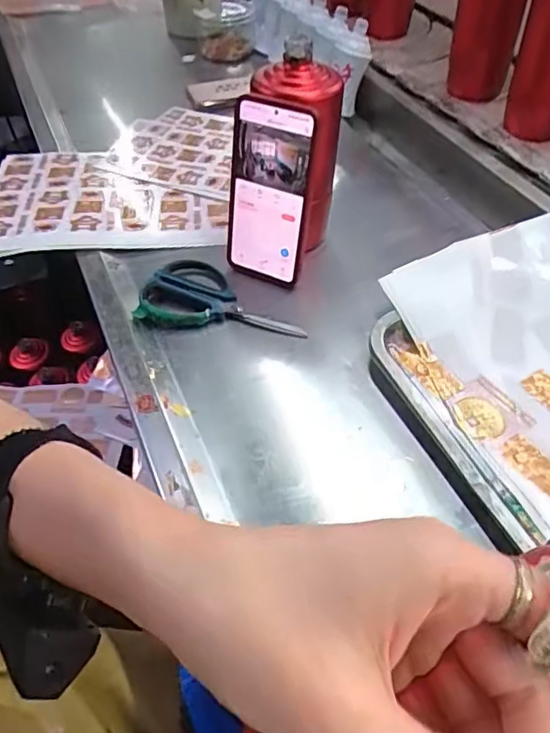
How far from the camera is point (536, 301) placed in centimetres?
53.5

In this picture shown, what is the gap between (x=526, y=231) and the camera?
0.580m

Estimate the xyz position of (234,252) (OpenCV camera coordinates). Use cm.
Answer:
(-4.2, -11.8, 58.8)

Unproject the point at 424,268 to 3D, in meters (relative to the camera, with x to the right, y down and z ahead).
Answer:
(0.146, -0.095, 0.557)

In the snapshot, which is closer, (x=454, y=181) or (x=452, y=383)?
(x=452, y=383)

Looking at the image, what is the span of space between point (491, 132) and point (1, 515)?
747 millimetres

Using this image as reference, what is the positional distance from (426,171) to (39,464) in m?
0.661

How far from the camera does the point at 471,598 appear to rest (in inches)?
6.36

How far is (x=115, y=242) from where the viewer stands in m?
0.617

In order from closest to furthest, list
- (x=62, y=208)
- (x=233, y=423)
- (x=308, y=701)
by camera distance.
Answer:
(x=308, y=701), (x=233, y=423), (x=62, y=208)

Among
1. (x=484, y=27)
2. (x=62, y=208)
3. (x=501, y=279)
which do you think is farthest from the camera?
(x=484, y=27)

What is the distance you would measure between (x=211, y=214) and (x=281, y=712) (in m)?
0.587

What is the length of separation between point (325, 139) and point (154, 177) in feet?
0.920

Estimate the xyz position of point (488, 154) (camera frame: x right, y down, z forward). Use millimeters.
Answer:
(262, -260, 702)

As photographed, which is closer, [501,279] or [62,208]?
[501,279]

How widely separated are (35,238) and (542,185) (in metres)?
0.572

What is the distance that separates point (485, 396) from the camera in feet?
1.571

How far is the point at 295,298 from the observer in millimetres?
565

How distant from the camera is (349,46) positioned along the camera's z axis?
811 millimetres

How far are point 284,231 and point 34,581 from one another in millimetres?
392

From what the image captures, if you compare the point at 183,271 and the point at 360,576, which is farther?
the point at 183,271

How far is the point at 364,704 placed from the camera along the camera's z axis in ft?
0.494

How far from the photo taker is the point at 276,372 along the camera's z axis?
0.504 meters
